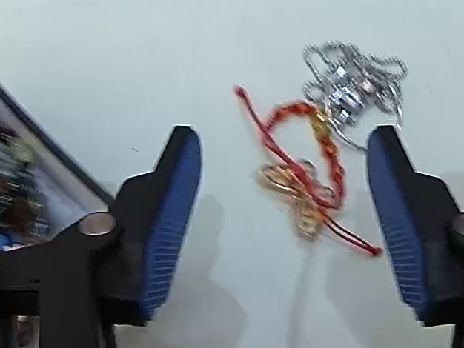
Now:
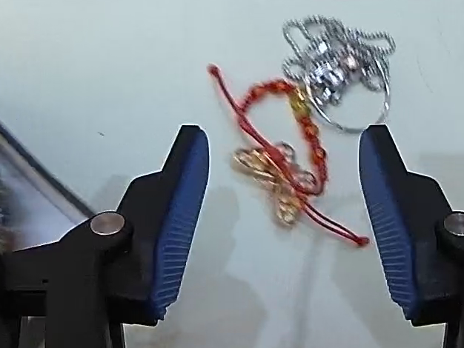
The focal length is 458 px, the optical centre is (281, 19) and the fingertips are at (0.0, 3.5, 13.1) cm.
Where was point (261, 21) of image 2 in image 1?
[280, 44]
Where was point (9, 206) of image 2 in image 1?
[50, 217]
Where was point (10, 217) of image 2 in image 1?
[51, 227]
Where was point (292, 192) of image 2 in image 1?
[314, 206]
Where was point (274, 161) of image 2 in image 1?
[298, 177]
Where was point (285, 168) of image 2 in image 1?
[308, 184]
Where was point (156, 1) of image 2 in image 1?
[183, 24]
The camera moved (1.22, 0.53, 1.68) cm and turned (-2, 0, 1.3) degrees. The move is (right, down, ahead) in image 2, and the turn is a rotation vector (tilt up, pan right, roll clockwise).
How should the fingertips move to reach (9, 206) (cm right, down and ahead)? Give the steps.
In image 1: (50, 217)
Lens distortion: too large to triangulate
Depth by eye ≈ 15.4 cm
Right of the camera ≈ -11.3 cm
Down from the camera ≈ 7.8 cm
From the fingertips = (right, down, depth) − fingertips = (-11.3, 7.8, 15.4) − (0.0, 3.5, 13.1) = (-11.3, 4.3, 2.3) cm
Is that point where the fingertips would close? no
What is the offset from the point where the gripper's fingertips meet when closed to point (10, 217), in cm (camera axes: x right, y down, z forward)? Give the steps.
In image 1: (51, 227)
Lens distortion: too large to triangulate
Depth by eye ≈ 15.0 cm
Right of the camera ≈ -11.0 cm
Down from the camera ≈ 8.1 cm
From the fingertips = (right, down, depth) − fingertips = (-11.0, 8.1, 15.0) − (0.0, 3.5, 13.1) = (-11.0, 4.6, 1.9) cm
Is that point where the fingertips would close? no
